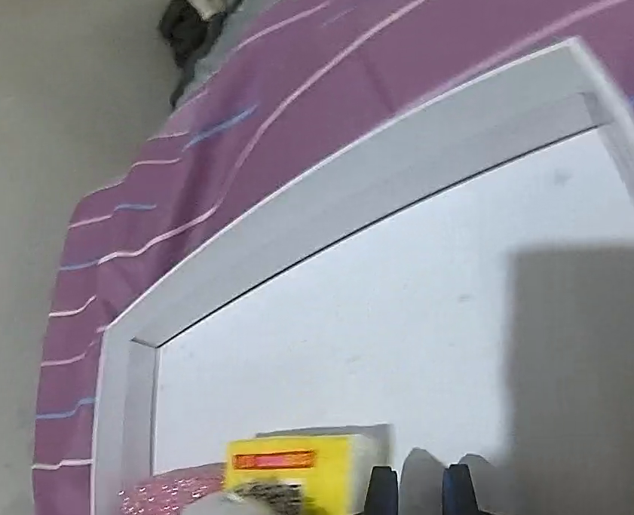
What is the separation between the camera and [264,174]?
210 mm

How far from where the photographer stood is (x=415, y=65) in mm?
162

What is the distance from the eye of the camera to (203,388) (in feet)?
0.697

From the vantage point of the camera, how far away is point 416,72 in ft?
0.528

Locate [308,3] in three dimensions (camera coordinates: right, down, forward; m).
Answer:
(-0.013, -0.149, 0.242)

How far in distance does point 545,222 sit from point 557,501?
0.080 metres

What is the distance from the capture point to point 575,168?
0.124m

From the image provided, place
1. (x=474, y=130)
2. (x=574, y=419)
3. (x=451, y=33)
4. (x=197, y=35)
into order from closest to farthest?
(x=574, y=419), (x=474, y=130), (x=451, y=33), (x=197, y=35)

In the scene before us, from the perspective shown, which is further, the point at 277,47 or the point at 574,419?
the point at 277,47

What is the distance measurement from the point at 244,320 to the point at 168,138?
179 mm

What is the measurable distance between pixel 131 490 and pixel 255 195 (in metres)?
0.157

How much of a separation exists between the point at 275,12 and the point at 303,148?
127mm

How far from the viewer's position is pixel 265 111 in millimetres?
225

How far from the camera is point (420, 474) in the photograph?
0.118 meters

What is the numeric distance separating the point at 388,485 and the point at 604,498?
53 millimetres

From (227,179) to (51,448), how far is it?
0.741 ft

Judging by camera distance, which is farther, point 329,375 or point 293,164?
point 293,164

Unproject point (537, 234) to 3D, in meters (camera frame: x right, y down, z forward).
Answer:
(0.063, -0.009, 0.125)

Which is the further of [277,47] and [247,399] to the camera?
[277,47]

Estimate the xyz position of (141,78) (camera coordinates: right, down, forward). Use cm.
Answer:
(-28.3, -28.7, 65.3)

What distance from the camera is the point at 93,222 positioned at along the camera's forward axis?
0.373 m

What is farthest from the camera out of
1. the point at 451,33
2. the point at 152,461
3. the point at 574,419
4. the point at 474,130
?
the point at 152,461

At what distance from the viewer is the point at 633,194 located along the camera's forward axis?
0.108m
